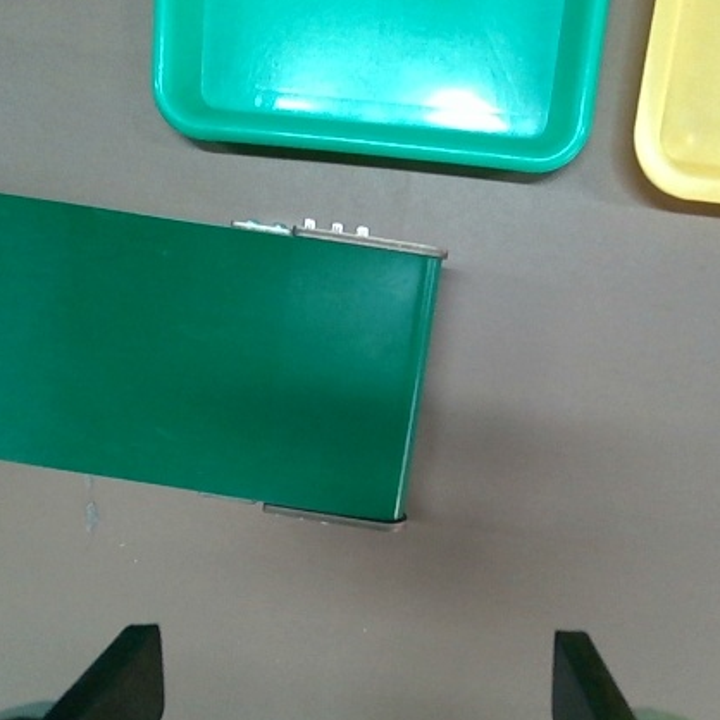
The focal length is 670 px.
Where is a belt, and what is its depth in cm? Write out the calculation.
Position in the image: (128, 369)
Opposite edges: (112, 476), (147, 218)
Span in pixels = sqrt((147 - 112)^2 + (476 - 218)^2) = 260 px
Physical span: about 14.4 cm
Depth = focal length * physical span / span in pixels = 670 * 14.4 / 260 = 37.1 cm
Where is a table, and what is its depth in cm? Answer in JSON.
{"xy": [677, 436], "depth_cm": 43.2}
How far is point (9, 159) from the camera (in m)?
0.417
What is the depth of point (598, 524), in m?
0.446
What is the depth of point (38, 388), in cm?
36.8
